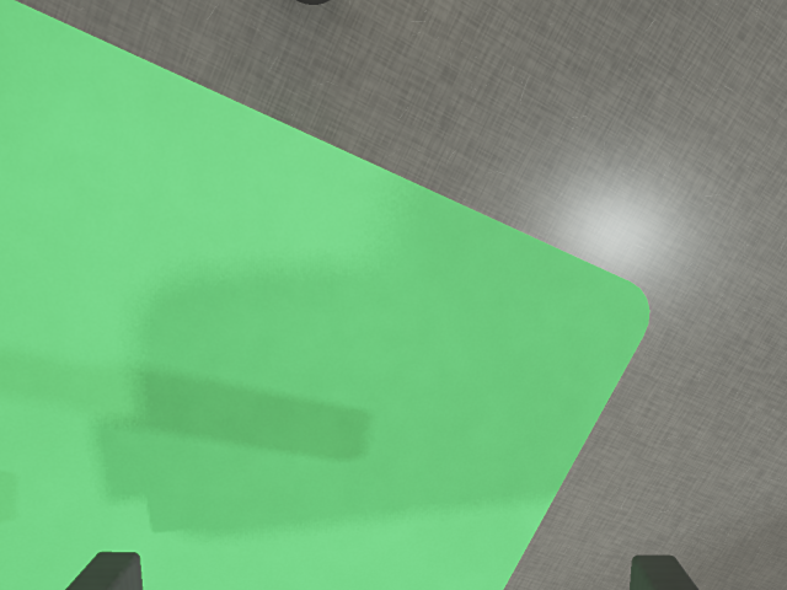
### How far are you from the spot at pixel (x=450, y=558)? Measure from the fingertips. (in inches)
approximately 2.0 in

### Specify the displacement of the fingertips to the spot at pixel (x=187, y=408), resolved along the gripper's left-right, up-down and forward-back axes. (in inches)
left 2.0 in, up 1.2 in and forward 0.8 in

